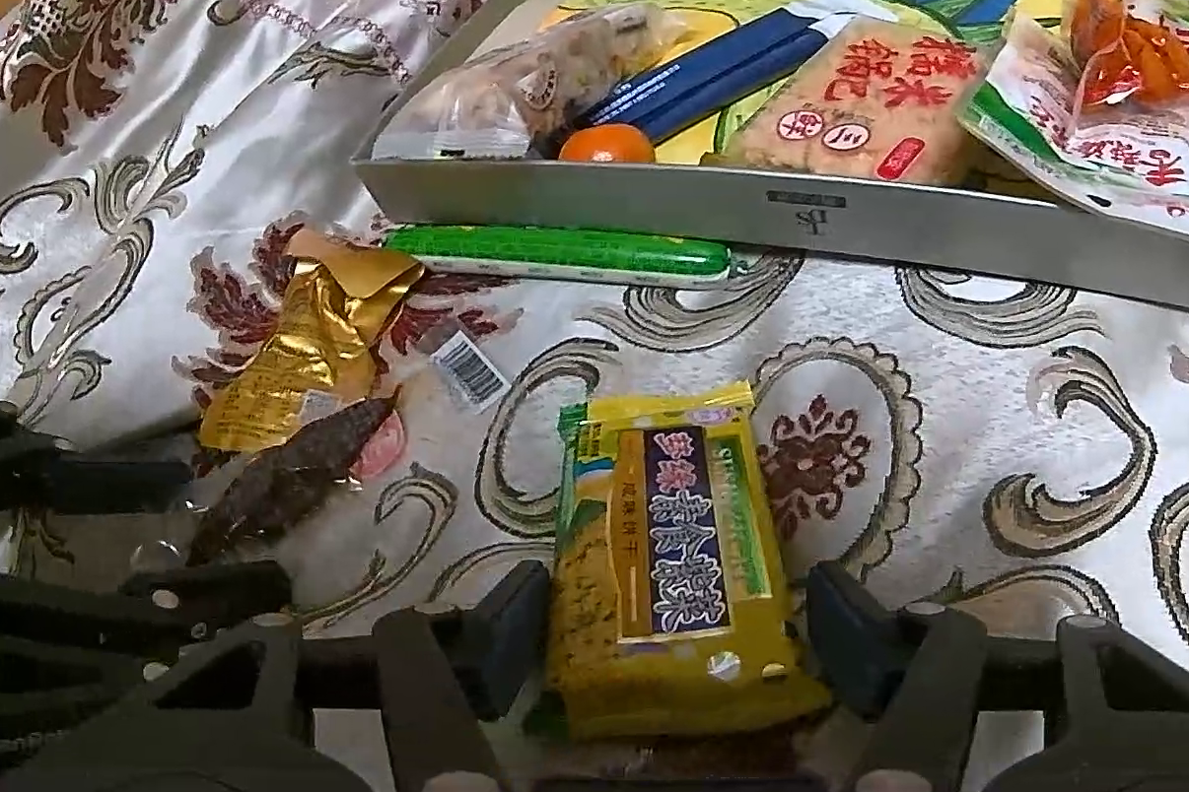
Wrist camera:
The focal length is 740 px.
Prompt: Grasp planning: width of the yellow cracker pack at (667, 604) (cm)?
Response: 4

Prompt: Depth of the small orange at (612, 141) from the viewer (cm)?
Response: 24

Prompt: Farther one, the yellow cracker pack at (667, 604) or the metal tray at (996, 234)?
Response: metal tray

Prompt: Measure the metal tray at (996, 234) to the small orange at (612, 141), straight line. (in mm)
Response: 127

